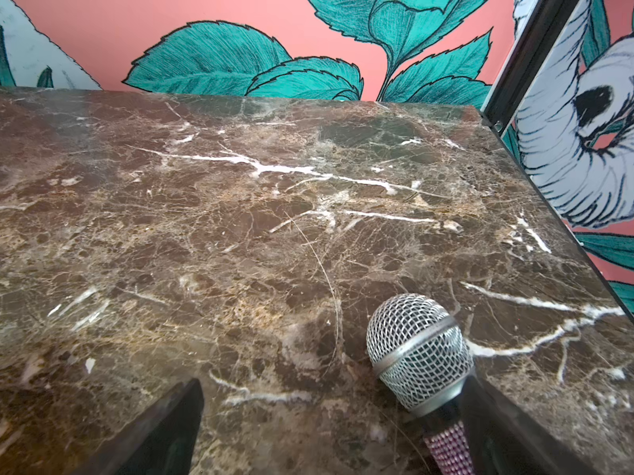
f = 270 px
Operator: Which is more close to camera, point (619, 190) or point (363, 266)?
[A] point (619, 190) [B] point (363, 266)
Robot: [B] point (363, 266)
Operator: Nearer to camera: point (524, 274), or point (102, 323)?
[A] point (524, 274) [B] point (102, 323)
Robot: [B] point (102, 323)
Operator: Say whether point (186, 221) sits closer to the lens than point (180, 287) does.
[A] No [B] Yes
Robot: [A] No
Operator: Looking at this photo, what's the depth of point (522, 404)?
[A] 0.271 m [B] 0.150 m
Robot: [B] 0.150 m
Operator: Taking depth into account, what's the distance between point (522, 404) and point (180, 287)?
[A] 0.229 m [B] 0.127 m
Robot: [A] 0.229 m
